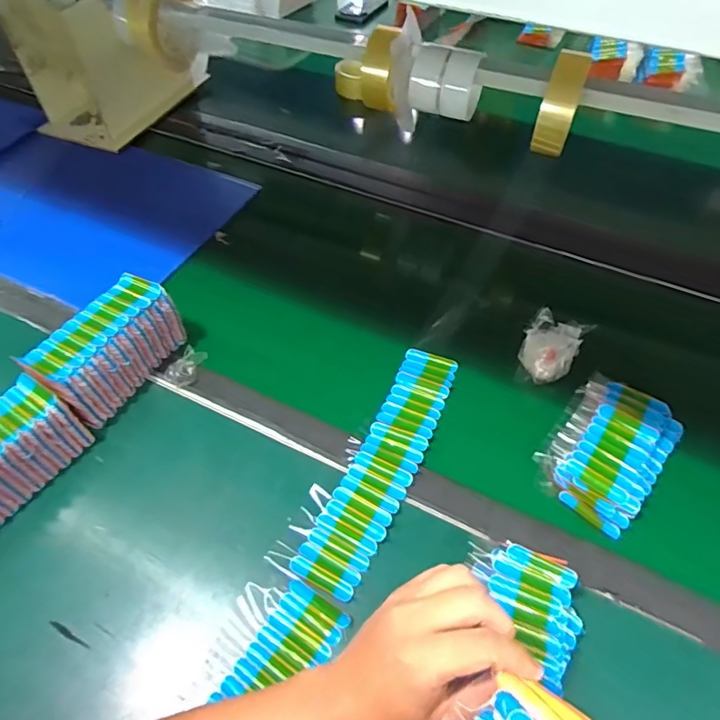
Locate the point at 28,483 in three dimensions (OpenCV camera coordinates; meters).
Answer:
(-0.325, 0.121, 0.507)

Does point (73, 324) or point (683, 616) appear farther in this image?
point (73, 324)

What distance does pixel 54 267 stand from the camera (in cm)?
76.0

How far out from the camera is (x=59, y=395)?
0.511 metres

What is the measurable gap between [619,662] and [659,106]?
3.517 ft

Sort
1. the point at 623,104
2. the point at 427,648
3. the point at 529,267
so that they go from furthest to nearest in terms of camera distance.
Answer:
the point at 623,104 > the point at 529,267 > the point at 427,648

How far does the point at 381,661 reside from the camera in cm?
30.4

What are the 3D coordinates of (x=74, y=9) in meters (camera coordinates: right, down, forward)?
(-0.430, -0.527, 0.781)

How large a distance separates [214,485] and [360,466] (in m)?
0.153

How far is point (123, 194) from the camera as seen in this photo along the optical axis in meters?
0.747

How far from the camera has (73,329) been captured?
55.8 cm

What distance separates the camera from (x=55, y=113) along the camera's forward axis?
3.001ft

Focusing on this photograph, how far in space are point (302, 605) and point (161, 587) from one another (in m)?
0.134

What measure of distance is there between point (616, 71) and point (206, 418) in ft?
3.460

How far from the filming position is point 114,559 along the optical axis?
490 millimetres

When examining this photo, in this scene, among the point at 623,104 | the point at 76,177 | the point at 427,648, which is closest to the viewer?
the point at 427,648

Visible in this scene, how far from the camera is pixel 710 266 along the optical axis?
157.4 cm

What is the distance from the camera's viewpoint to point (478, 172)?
1534 mm

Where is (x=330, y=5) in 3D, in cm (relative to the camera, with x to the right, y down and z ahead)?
(-7.7, -93.6, 137.3)

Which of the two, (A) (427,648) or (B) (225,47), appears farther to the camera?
(B) (225,47)

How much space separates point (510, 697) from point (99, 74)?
93.8 centimetres

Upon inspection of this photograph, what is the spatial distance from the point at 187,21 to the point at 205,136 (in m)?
0.177

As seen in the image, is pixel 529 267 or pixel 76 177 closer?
pixel 76 177
